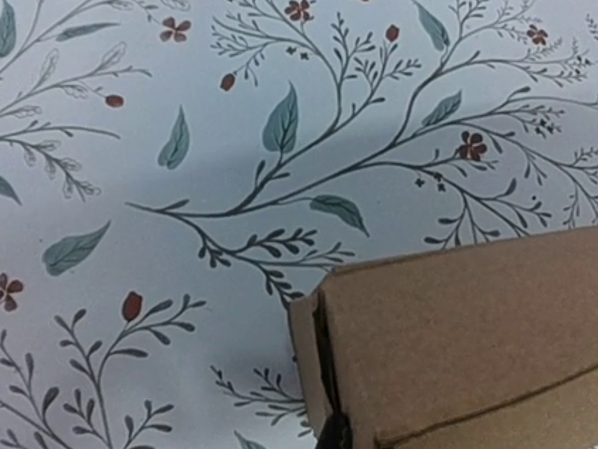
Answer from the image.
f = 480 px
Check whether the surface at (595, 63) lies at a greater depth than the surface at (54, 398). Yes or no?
Yes
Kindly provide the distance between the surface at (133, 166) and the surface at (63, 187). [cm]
Approx. 3.1 centimeters
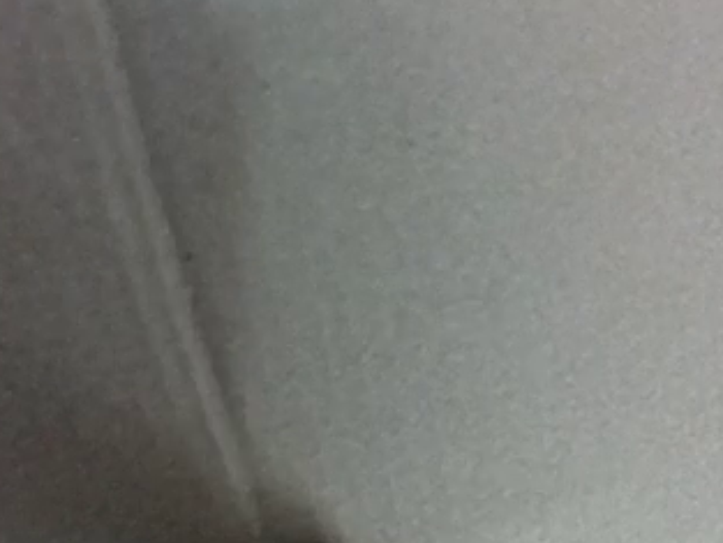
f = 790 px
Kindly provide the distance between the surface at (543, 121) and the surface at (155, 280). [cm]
Approx. 4.9 centimeters
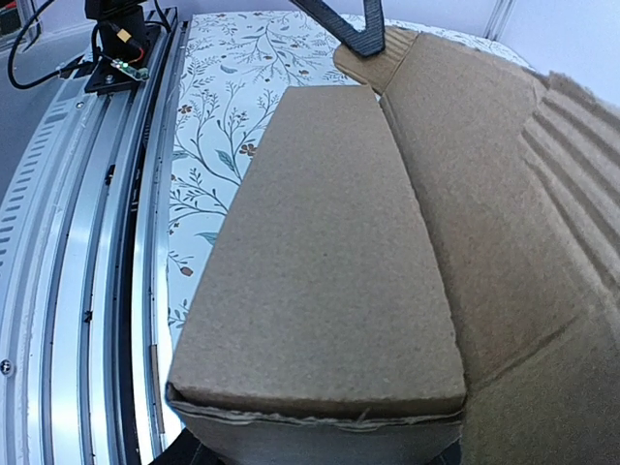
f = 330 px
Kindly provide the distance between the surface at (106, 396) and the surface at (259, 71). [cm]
Approx. 35.4 centimeters
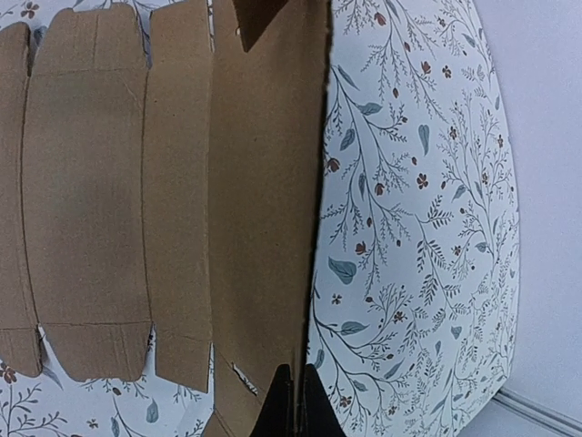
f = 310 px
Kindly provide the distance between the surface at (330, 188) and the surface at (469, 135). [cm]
Approx. 21.7 centimeters
